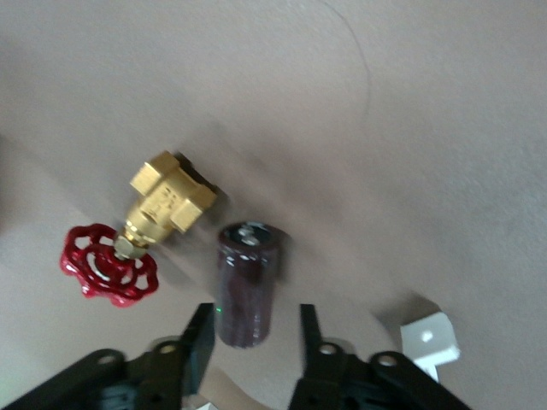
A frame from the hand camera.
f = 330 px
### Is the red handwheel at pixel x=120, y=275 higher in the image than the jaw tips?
Yes

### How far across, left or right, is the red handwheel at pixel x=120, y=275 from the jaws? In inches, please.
Left: 2.7 in

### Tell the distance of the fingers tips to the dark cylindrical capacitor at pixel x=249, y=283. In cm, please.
2.8 cm

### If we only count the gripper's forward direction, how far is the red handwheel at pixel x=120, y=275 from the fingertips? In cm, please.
0.6 cm

